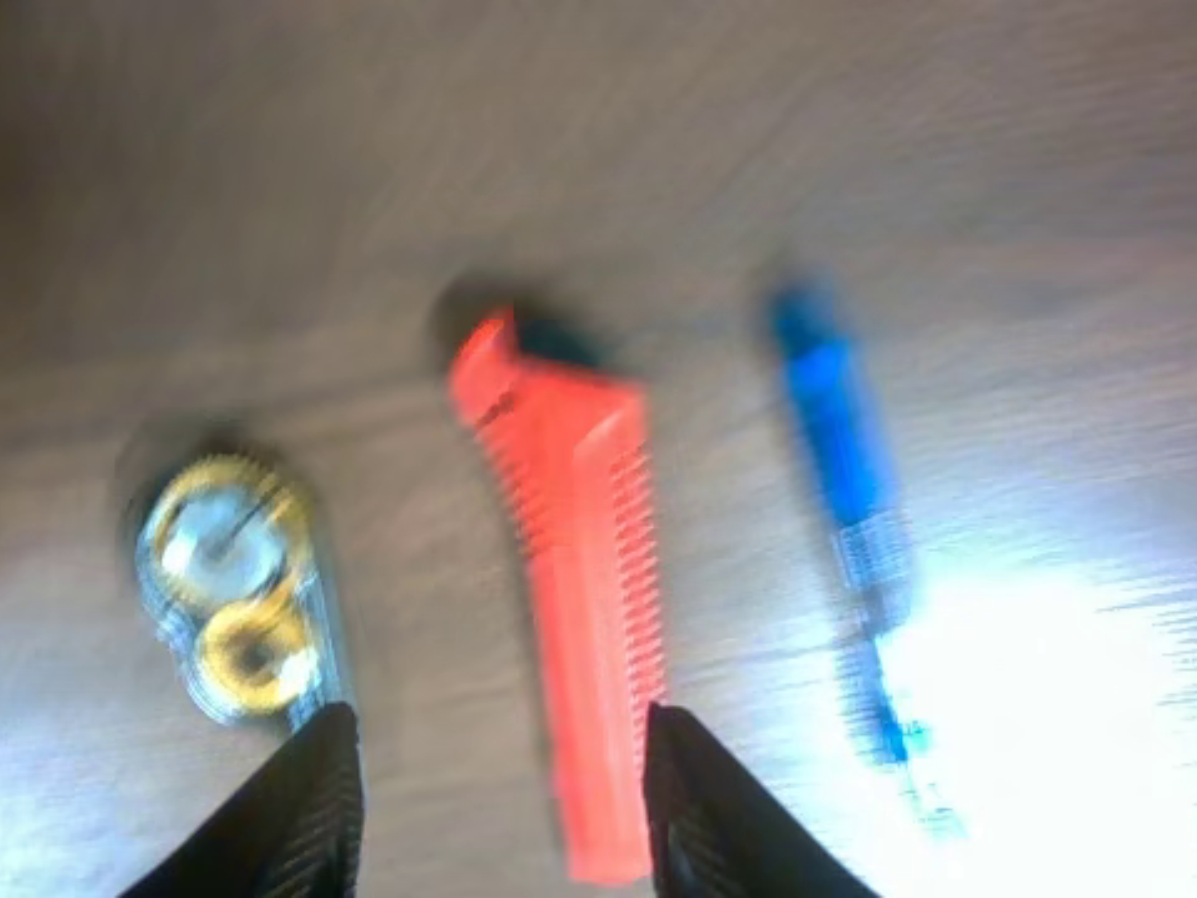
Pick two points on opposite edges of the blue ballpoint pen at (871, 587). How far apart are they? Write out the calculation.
Physical size ≈ 13.6 cm
Edges: (806, 282), (920, 812)
Apparent size = sqrt((920 - 806)^2 + (812 - 282)^2) = 542 px
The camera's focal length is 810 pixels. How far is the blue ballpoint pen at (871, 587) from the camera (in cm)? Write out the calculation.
Distance = focal length * physical size / apparent size = 810 * 13.6 / 542 = 20.3 cm
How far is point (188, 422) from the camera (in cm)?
20.1
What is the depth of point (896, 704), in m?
0.199
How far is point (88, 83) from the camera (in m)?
0.190
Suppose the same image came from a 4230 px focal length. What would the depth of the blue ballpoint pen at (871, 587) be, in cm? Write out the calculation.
Distance = focal length * physical size / apparent size = 4230 * 13.6 / 542 = 106.1 cm
